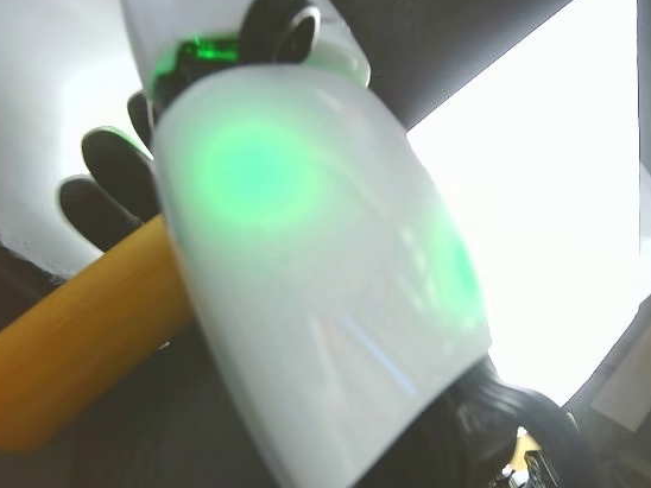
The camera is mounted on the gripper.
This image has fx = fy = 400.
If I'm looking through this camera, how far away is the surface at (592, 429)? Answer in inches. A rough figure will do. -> It's roughly 63 in from the lens.
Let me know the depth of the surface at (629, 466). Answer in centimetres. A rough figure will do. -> Around 150 cm.
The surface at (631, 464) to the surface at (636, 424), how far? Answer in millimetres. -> I'd say 175 mm.
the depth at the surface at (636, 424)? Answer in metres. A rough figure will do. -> Somewhere near 1.53 m.
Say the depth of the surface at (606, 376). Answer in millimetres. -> Estimated at 1637 mm.
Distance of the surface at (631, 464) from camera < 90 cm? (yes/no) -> No
